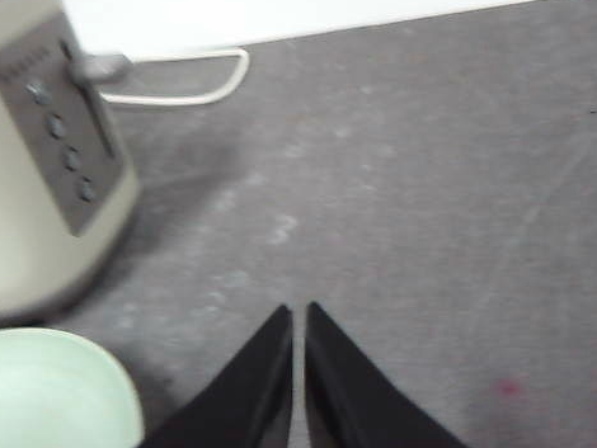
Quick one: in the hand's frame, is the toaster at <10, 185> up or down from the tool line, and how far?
In the gripper's frame, the vertical correction needed to align with the toaster at <10, 185> is 35 mm down.
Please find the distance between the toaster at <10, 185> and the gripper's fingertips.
The straight-line distance between the gripper tips and the toaster at <10, 185> is 227 mm.
